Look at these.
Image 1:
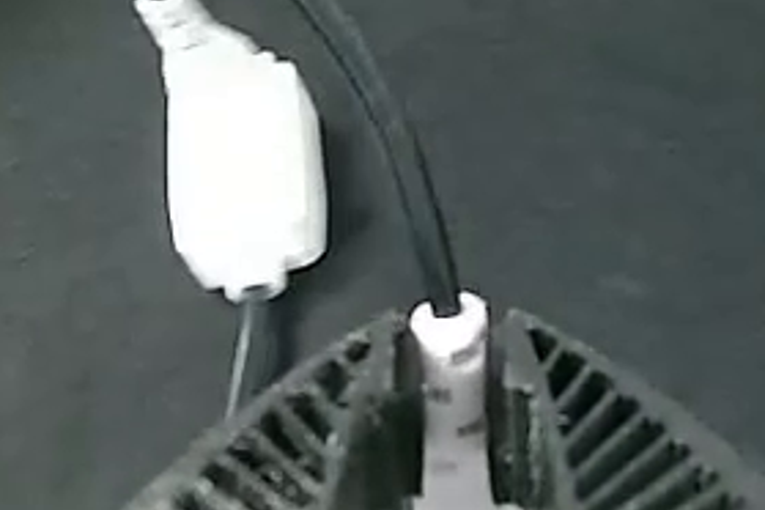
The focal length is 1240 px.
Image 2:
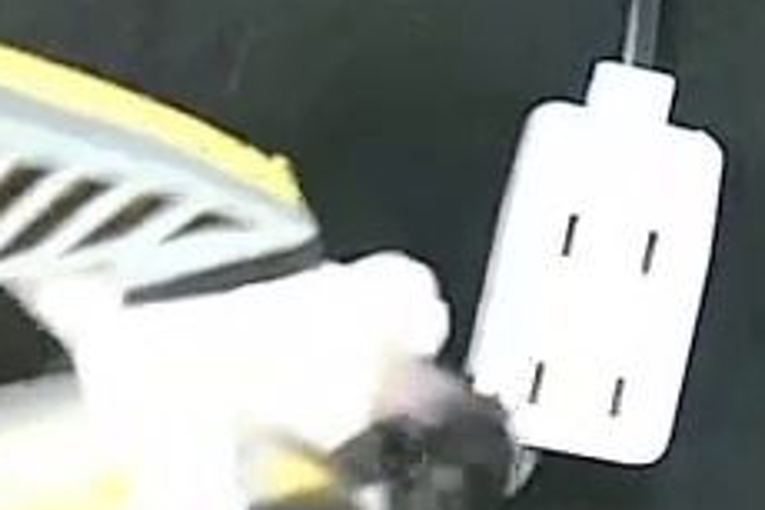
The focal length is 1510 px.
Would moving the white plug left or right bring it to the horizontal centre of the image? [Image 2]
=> left
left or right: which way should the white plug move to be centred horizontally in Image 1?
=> right
